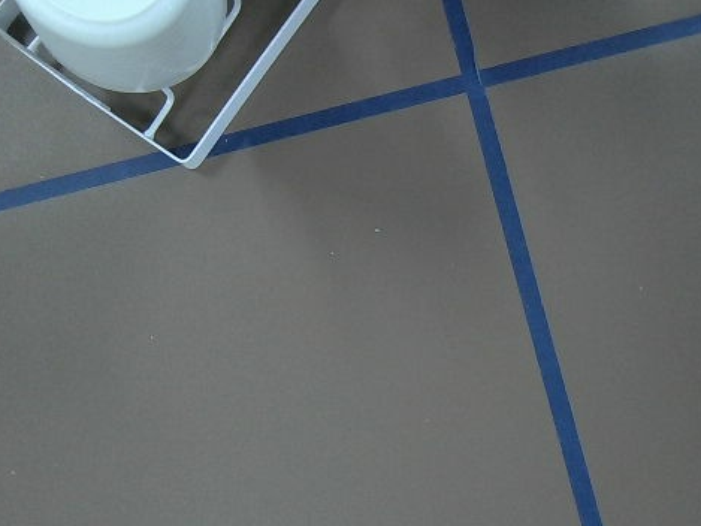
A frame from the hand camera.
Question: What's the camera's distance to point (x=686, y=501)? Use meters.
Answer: 0.337 meters.

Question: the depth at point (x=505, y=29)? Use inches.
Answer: 14.4 inches.

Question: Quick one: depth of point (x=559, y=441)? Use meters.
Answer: 0.346 meters.

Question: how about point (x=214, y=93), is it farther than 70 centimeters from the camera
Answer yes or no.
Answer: No.

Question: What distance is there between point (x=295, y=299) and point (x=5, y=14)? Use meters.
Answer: 0.214 meters.

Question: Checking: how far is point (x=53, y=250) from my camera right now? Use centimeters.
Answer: 38.0 centimeters.

